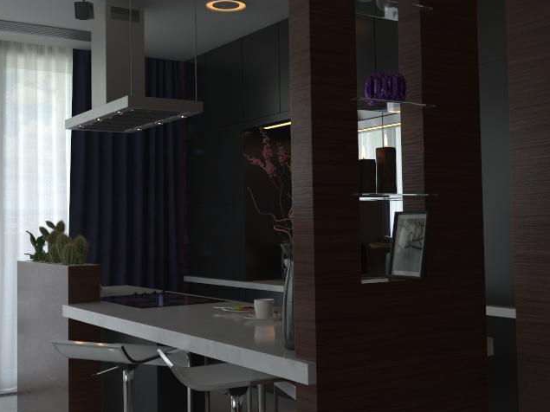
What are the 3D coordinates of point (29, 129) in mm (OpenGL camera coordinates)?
(-1835, 575, -5749)

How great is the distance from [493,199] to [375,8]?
147 centimetres

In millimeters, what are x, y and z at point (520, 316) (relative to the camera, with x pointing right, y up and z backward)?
(1067, -478, -3312)

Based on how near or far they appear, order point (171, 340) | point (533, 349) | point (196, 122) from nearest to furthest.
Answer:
1. point (171, 340)
2. point (533, 349)
3. point (196, 122)

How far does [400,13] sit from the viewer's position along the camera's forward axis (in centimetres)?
254

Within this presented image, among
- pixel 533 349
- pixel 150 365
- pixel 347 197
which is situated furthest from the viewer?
pixel 150 365

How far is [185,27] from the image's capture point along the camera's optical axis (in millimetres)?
5309

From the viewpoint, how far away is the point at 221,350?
2646 millimetres

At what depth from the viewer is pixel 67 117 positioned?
19.5 feet

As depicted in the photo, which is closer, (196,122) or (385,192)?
(385,192)

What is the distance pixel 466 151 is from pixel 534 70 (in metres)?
0.88

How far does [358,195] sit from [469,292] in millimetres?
584

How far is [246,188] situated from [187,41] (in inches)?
47.3

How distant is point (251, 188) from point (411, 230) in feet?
10.3

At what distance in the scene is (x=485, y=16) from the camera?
12.0 ft

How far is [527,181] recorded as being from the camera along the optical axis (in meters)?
3.27

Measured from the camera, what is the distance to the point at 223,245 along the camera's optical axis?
229 inches

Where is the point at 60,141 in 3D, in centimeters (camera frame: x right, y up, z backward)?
(-165, 50, -588)

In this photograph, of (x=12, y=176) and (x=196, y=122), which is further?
(x=196, y=122)

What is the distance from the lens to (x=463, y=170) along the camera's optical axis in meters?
2.59

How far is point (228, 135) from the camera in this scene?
5754mm

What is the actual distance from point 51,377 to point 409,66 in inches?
113

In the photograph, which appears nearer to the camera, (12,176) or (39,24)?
(39,24)
